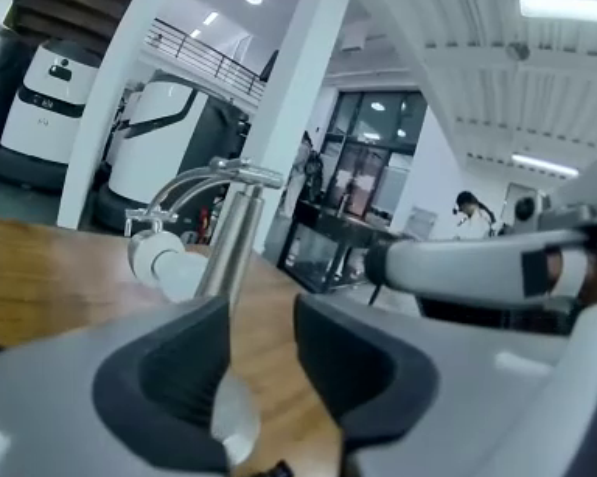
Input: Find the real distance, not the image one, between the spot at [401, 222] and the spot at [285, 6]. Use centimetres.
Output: about 530.7 centimetres
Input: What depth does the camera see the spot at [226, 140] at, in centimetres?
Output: about 131.6 centimetres
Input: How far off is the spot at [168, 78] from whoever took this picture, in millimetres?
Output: about 969 millimetres
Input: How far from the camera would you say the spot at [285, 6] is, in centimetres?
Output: about 329.0 centimetres
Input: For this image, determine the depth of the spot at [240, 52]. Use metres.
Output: about 4.574 metres
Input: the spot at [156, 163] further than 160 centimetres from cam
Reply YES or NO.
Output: NO
